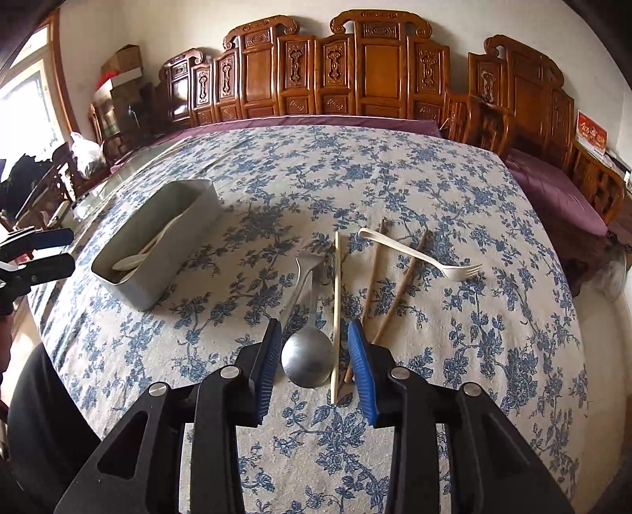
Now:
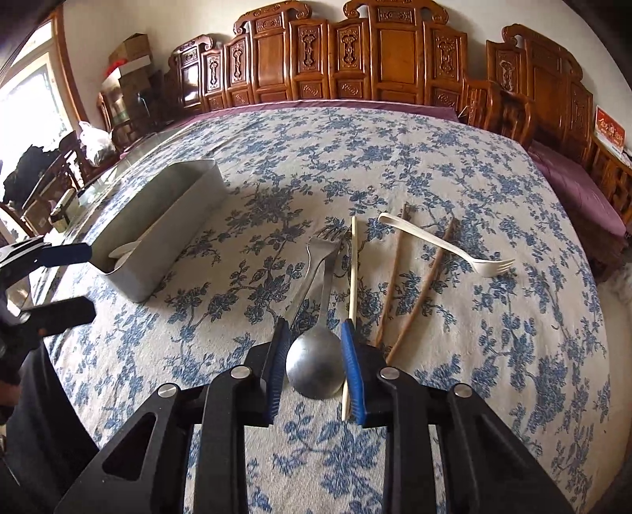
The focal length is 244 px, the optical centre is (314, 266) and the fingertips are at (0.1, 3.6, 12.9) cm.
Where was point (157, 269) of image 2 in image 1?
[161, 280]
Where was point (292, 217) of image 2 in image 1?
[282, 233]
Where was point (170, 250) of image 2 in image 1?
[171, 264]
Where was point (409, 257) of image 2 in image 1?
[386, 266]
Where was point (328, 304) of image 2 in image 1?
[316, 308]
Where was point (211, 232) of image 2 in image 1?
[209, 247]
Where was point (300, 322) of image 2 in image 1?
[293, 324]
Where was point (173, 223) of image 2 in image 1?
[175, 239]
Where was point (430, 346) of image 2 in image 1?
[405, 341]
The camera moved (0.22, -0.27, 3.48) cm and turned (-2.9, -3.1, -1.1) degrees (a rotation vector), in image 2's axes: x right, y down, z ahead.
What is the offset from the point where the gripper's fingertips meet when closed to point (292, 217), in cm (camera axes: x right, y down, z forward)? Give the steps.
In image 1: (282, 233)
Lens distortion: small
Corrected for the turn = (282, 233) rotated by (2.9, 3.1, 1.1) degrees = (296, 220)
Parallax in x = 296 - 292 = 4 px, too small to triangulate
Estimated depth: about 27.3 cm
Right of the camera = (x - centre x) * depth / focal length = (292 - 314) * 27.3 / 244 = -2.5 cm
Down from the camera = (y - centre y) * depth / focal length = (217 - 266) * 27.3 / 244 = -5.5 cm
From the fingertips = (right, down, depth) - fingertips = (-2.5, -5.5, 27.3) - (0.1, 3.6, 12.9) = (-2.6, -9.1, 14.4) cm
Between the fingers? no
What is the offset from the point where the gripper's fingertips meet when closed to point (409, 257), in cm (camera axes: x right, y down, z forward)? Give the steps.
In image 1: (386, 266)
Lens distortion: small
Corrected for the turn = (386, 266) rotated by (2.9, 3.1, 1.1) degrees = (401, 255)
Parallax in x = 401 - 409 = -8 px, too small to triangulate
Estimated depth: about 21.7 cm
Right of the camera: about 8.9 cm
Down from the camera: about -0.9 cm
From the fingertips = (right, down, depth) - fingertips = (8.9, -0.9, 21.7) - (0.1, 3.6, 12.9) = (8.8, -4.5, 8.8) cm
Between the fingers? no
